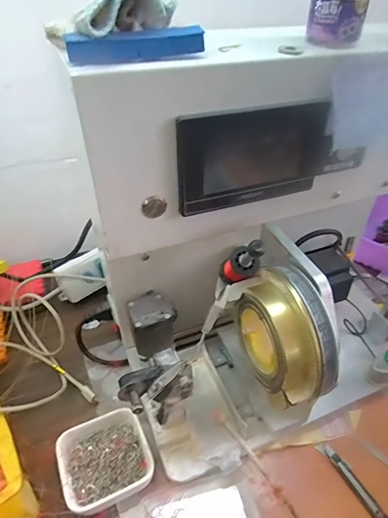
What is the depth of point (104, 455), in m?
0.37
